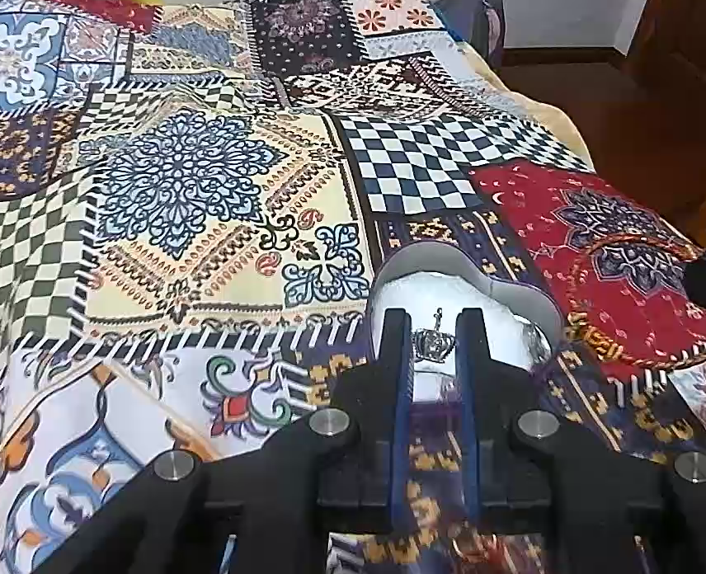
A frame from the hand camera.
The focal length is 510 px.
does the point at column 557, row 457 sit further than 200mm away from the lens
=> no
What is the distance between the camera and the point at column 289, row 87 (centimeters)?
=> 57.3
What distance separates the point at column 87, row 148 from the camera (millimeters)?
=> 389
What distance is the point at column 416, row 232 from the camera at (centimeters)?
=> 32.5
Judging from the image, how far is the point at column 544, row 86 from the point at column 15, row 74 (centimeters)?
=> 181.1
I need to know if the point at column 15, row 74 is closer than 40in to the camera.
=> yes
